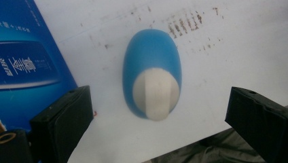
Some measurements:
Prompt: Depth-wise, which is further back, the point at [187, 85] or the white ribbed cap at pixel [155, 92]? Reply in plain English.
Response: Ranking the point at [187, 85] and the white ribbed cap at pixel [155, 92] by depth, the farther comes out as the point at [187, 85].

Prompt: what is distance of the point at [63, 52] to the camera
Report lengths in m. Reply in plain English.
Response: The depth of the point at [63, 52] is 0.274m.

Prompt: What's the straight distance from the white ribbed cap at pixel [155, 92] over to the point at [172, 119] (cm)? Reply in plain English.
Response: A string stretched from the white ribbed cap at pixel [155, 92] to the point at [172, 119] would measure 23.2cm.

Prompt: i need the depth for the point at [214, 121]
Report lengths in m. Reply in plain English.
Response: The point at [214, 121] lies at roughly 0.315m from the camera.

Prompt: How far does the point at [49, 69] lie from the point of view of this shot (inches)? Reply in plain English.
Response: The point at [49, 69] lies at roughly 8.6in from the camera.

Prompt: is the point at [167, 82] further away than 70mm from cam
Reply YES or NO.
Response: YES

